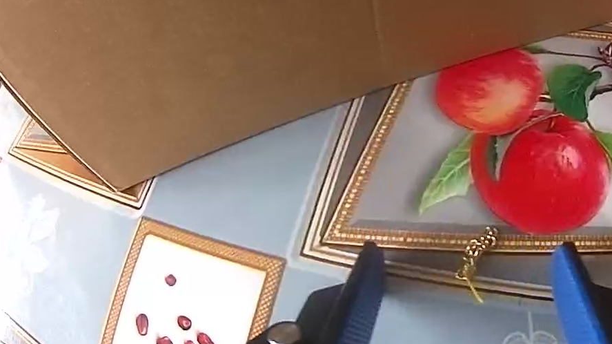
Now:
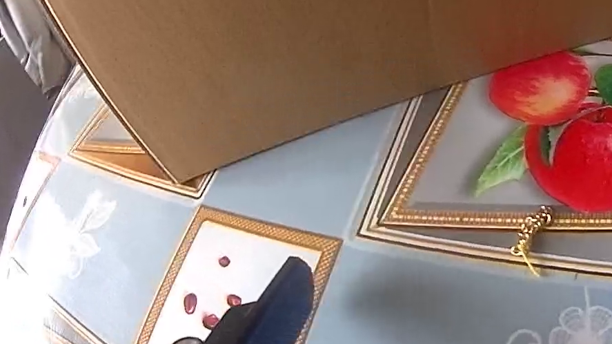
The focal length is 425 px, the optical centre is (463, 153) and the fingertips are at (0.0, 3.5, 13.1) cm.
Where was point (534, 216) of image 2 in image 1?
[479, 238]
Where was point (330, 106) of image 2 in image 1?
[269, 108]
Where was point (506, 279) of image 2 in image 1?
[451, 303]
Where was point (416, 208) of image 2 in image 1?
[359, 227]
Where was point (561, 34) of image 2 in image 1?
[515, 33]
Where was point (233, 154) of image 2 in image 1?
[172, 160]
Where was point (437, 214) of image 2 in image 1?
[381, 233]
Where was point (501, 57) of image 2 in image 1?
[450, 55]
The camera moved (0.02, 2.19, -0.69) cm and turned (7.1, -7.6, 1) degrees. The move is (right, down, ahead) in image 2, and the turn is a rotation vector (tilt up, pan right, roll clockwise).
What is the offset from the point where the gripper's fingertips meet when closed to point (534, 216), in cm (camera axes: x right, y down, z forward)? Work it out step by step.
Match in image 1: (479, 238)
Lens distortion: small
With the camera's turn undone = (479, 238) rotated by (-7.1, 7.6, -1) degrees = (540, 295)
Disparity in y = 295 - 216 = 79 px
Pixels from centre = 295 - 153 = 142 px
Depth = (focal length · move down - pixels from centre · move ahead) / disparity = (425 · 2.19 - 142 · (-0.69)) / 79 = (930.75 - (-97.98)) / 79 = 1028.73 / 79 = 13.0 cm
Right of the camera = (x - centre x) · depth / focal length = (534 - 463) · 13.0 / 425 = 2.2 cm
Down from the camera = (y - centre y) · depth / focal length = (216 - 153) · 13.0 / 425 = 1.9 cm
From the fingertips = (right, down, depth) - fingertips = (2.2, 1.9, 13.0) - (0.0, 3.5, 13.1) = (2.2, -1.6, -0.1) cm
Between the fingers? maybe
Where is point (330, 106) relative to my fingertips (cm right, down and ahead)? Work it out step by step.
Match in image 1: (269, 108)
Lens distortion: noticeable, but triangulation still works here
With the camera's turn undone = (269, 108) rotated by (-7.1, 7.6, -1) degrees = (334, 165)
Disparity in y = 165 - 106 = 59 px
Pixels from centre = 165 - 153 = 12 px
Depth = (focal length · move down - pixels from centre · move ahead) / disparity = (425 · 2.19 - 12 · (-0.69)) / 59 = (930.75 - (-8.28)) / 59 = 939.03 / 59 = 15.9 cm
Right of the camera ≈ -5.2 cm
Down from the camera ≈ -1.8 cm
From the fingertips = (right, down, depth) - fingertips = (-5.2, -1.8, 15.9) - (0.0, 3.5, 13.1) = (-5.2, -5.3, 2.8) cm
Between the fingers? no
